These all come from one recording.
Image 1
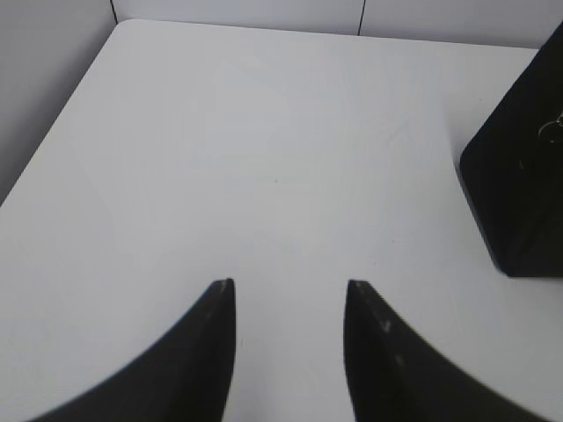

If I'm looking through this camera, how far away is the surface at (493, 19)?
0.641 m
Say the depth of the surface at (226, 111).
0.490 m
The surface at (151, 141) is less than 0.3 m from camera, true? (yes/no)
No
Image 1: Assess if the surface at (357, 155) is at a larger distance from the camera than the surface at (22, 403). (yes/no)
Yes
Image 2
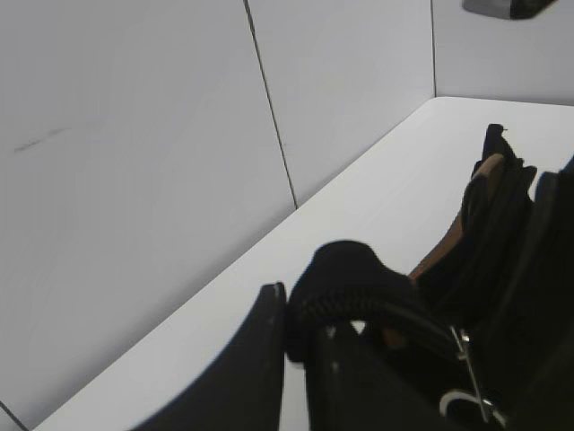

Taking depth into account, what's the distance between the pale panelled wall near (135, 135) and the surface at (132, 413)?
0.256 m
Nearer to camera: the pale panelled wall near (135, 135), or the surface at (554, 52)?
The pale panelled wall near (135, 135)
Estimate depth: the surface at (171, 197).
0.486 m
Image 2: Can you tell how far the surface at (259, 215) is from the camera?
0.584 m
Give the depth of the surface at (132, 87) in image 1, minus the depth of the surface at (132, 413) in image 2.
0.126 m
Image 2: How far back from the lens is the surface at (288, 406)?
0.338 m
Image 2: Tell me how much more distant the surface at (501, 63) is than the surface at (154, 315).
0.216 m
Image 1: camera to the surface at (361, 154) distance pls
0.450 m
